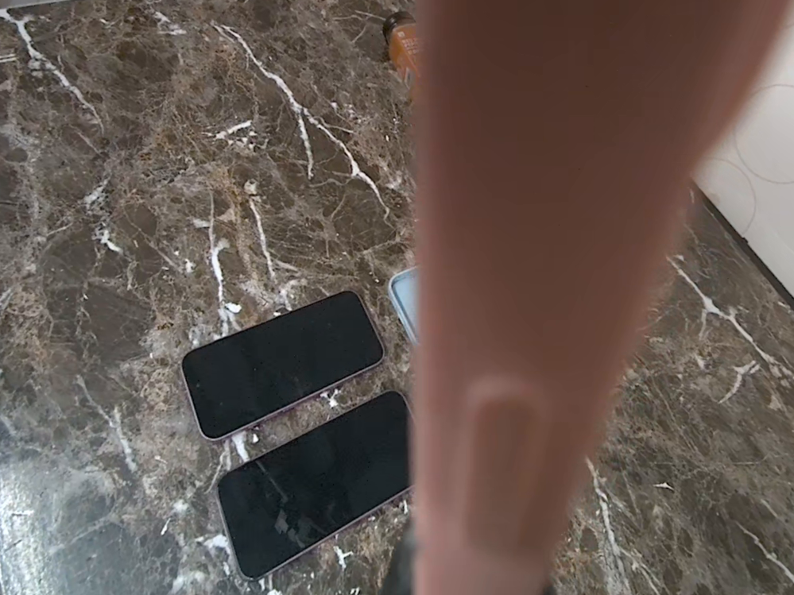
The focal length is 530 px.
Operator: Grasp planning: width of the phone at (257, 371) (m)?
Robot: 0.068
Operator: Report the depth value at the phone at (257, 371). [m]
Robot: 0.421
